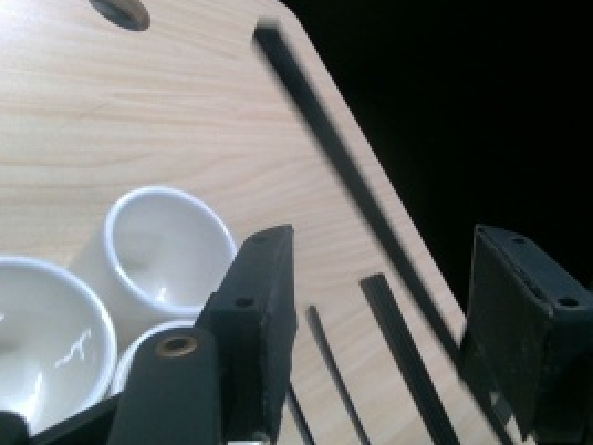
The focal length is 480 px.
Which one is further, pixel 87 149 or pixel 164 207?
pixel 87 149

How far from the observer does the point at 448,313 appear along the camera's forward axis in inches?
18.25

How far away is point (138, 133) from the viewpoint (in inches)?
12.99

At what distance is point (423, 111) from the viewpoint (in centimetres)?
76.2

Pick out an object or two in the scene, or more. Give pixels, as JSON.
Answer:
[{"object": "chopstick", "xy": [310, 91]}]

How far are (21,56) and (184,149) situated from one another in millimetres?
109

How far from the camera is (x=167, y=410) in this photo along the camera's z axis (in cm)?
6.2

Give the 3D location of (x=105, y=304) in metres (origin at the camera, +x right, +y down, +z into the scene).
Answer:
(-0.076, 0.033, 0.197)

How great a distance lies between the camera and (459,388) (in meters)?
0.411

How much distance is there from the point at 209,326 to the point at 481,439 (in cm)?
39.5

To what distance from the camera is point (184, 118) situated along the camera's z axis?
0.367m

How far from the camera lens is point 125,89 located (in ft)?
1.126

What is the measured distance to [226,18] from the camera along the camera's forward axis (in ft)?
1.574

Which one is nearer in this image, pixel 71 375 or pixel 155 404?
pixel 155 404

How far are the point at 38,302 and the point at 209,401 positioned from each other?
14.4 cm

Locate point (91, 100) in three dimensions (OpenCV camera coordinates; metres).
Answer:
(-0.130, -0.078, 0.320)

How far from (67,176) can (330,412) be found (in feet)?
0.701

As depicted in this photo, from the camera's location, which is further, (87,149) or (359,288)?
(359,288)
